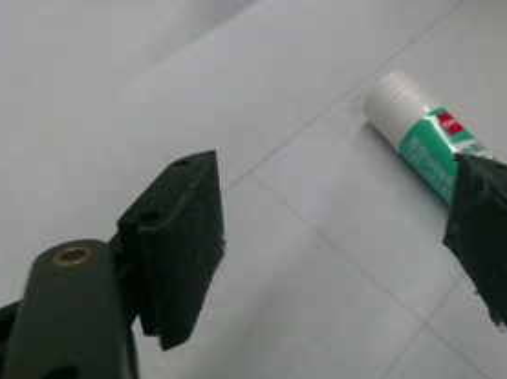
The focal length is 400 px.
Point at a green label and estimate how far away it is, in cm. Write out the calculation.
Position in the image: (436, 140)
Endpoints: (421, 174), (465, 129)
Apparent size = √((465 - 421)² + (174 - 129)²) = 63 px
True size ≈ 2.3 cm
Distance = focal length · true size / apparent size = 400 · 2.3 / 63 = 14.6 cm
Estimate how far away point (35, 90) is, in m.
0.18
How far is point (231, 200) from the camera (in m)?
0.16
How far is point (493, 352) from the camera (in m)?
0.14
